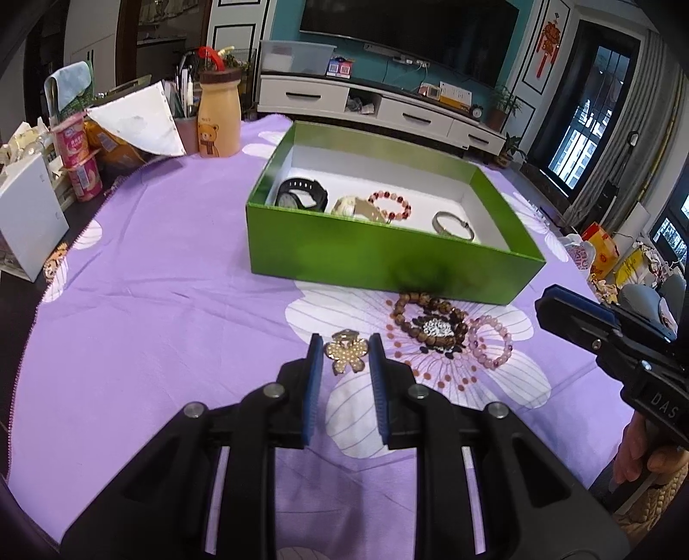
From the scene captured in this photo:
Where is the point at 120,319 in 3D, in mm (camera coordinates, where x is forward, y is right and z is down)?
(158, -186, 38)

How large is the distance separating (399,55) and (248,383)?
2.246m

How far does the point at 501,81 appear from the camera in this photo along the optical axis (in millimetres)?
1582

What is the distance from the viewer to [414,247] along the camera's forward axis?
0.195 meters

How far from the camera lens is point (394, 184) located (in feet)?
1.210

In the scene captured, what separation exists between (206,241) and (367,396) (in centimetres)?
20.1

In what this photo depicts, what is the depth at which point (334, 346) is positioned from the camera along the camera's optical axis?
0.118 metres

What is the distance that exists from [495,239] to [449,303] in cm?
13.0

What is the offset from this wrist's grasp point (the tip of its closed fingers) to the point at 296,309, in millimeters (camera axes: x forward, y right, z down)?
(76, -38, -6)

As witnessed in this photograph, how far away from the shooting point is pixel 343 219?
177mm

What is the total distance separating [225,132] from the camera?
32.1 cm

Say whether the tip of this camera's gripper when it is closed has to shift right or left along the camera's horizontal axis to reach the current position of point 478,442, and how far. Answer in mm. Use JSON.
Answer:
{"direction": "right", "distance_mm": 41}

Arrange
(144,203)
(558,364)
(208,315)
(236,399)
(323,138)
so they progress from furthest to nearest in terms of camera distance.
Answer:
(323,138)
(144,203)
(558,364)
(208,315)
(236,399)

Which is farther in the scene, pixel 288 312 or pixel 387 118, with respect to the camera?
pixel 387 118

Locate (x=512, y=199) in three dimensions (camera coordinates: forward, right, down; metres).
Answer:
(0.489, 0.376, -0.166)

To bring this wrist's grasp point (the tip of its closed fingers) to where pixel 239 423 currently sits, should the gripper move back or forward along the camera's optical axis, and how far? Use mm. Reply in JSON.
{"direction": "back", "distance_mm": 68}

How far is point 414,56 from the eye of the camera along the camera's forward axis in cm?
146.7

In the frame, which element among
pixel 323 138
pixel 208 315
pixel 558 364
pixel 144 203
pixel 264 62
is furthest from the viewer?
pixel 264 62

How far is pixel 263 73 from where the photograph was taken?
1296 mm

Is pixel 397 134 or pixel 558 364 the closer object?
pixel 558 364

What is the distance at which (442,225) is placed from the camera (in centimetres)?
33.0

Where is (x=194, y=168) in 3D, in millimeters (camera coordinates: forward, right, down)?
(314, -215, -151)

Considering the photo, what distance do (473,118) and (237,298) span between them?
2.285m

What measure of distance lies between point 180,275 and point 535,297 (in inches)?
16.00

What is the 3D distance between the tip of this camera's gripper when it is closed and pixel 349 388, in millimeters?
63

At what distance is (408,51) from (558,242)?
190.8 centimetres

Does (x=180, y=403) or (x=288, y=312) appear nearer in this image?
(x=180, y=403)
